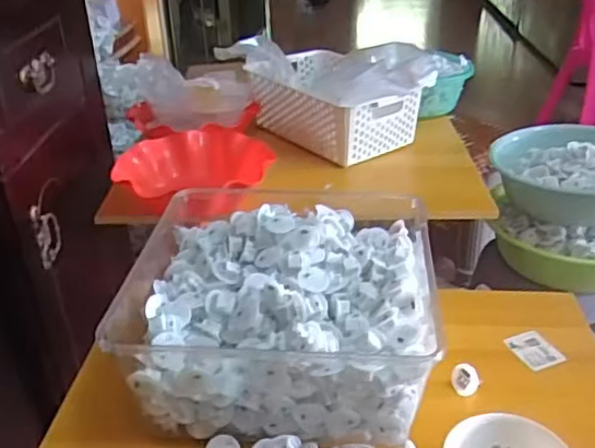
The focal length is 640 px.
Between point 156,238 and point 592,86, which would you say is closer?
point 156,238

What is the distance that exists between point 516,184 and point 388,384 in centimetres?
66.6

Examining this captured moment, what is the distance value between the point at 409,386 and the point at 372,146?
1.829 ft

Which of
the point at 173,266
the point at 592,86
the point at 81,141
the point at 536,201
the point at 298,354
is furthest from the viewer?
the point at 592,86

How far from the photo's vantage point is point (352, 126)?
3.278 ft

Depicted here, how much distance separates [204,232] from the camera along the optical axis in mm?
745

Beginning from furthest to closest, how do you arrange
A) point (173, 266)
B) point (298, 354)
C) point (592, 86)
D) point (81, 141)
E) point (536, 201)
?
1. point (592, 86)
2. point (536, 201)
3. point (81, 141)
4. point (173, 266)
5. point (298, 354)

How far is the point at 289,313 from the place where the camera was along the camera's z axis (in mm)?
619

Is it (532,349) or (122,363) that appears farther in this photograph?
(532,349)

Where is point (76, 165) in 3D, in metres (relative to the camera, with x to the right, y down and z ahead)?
(-0.314, -0.083, 0.929)

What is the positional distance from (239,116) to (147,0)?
80.8 cm

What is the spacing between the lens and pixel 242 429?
61.2 centimetres

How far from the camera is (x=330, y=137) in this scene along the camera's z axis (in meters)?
1.031

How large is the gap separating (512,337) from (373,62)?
558 millimetres

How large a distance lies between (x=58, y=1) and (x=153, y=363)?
0.537 m

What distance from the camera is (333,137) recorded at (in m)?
1.024

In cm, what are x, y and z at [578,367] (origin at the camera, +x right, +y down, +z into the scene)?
(31.2, 15.9, 69.3)

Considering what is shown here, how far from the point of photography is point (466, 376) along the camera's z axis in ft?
2.206

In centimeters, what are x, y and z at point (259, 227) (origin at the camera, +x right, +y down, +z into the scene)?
(-4.2, 0.4, 70.8)

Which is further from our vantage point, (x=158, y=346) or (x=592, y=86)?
(x=592, y=86)

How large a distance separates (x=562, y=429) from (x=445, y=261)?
0.976 m

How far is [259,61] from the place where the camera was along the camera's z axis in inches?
44.67

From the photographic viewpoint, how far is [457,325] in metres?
0.787
